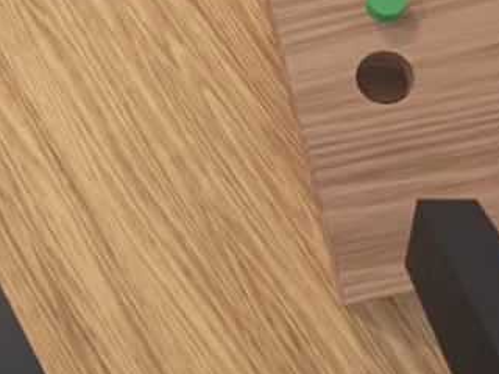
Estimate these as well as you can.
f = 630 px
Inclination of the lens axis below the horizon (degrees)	79
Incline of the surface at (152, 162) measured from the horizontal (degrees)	0
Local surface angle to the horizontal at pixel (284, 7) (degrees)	0
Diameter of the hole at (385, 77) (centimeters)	2.8
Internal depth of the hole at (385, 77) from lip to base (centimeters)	2.1
